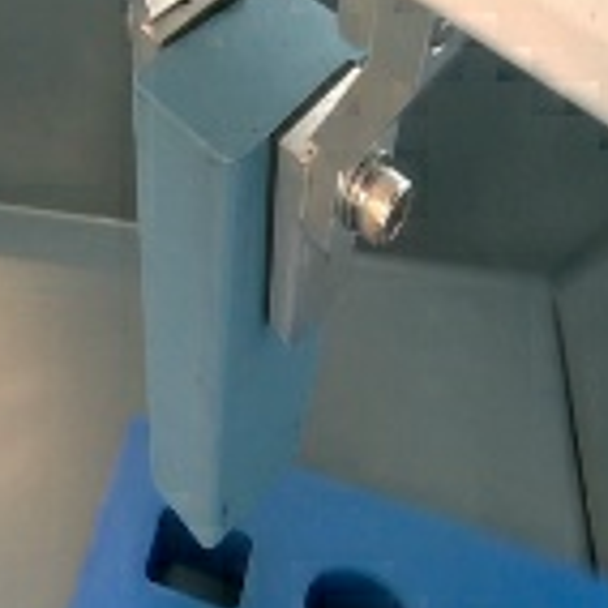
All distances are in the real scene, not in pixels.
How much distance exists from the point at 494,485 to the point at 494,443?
21 millimetres

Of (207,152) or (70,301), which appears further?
(70,301)

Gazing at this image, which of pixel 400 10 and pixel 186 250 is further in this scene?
pixel 186 250

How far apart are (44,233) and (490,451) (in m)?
0.295

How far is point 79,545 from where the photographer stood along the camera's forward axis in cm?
33.0

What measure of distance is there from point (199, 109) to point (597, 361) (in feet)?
1.135

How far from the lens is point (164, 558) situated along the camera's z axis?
0.315m

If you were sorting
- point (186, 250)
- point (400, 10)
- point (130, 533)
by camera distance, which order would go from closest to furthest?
point (400, 10)
point (186, 250)
point (130, 533)

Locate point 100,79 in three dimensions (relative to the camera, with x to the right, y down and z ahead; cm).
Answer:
(-12.1, -10.0, 39.4)

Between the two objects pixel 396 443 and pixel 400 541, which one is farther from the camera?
pixel 396 443

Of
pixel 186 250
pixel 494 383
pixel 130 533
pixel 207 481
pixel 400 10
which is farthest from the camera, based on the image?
pixel 494 383

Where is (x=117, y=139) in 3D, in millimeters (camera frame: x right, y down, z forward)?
(-116, -77, 413)

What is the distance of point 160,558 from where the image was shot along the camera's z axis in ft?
1.012

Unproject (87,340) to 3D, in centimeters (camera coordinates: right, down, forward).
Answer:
(-13.1, 1.6, 39.1)

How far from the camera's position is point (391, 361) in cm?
41.3

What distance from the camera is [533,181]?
1.378ft

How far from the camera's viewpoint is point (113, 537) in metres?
0.285

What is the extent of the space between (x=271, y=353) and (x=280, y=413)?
0.022 m

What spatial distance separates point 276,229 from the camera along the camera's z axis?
0.128 metres

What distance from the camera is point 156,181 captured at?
127 mm

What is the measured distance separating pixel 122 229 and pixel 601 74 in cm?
39.6

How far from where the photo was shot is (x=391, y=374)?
0.409 metres

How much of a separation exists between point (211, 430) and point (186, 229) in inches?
1.59
